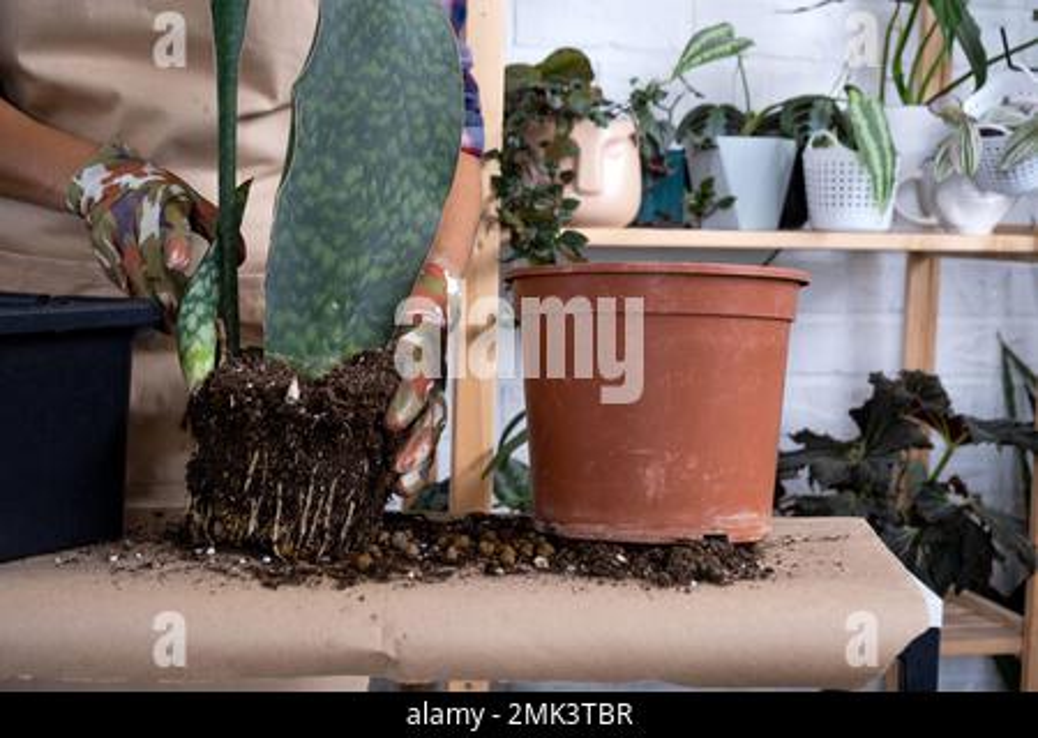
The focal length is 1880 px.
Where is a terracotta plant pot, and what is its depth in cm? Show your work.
Position in the image: (674, 409)
Edges: (637, 540), (674, 266)
Apparent span = sqrt((674 - 637)^2 + (540 - 266)^2) = 276 px
True span: about 22.4 cm
Depth = focal length * true span / apparent span = 1880 * 22.4 / 276 = 152.6 cm
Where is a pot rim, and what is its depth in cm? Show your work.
Position in the image: (663, 270)
Edges: (510, 270), (810, 275)
Apparent span = sqrt((810 - 510)^2 + (275 - 270)^2) = 300 px
True span: about 24.0 cm
Depth = focal length * true span / apparent span = 1880 * 24.0 / 300 = 150.4 cm
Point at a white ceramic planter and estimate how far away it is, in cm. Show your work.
Position in the image: (914, 146)
Edges: (907, 229), (916, 107)
Apparent span = sqrt((916 - 907)^2 + (229 - 107)^2) = 122 px
True span: about 16.0 cm
Depth = focal length * true span / apparent span = 1880 * 16.0 / 122 = 246.6 cm
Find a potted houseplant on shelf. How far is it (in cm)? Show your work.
Position in the image: (665, 130)
Edges: (642, 224), (704, 28)
Apparent span = sqrt((704 - 642)^2 + (224 - 28)^2) = 206 px
True span: about 26.8 cm
Depth = focal length * true span / apparent span = 1880 * 26.8 / 206 = 244.6 cm
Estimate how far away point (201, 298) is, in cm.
147.0
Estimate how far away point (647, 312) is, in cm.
150.9
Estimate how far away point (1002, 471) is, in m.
2.81
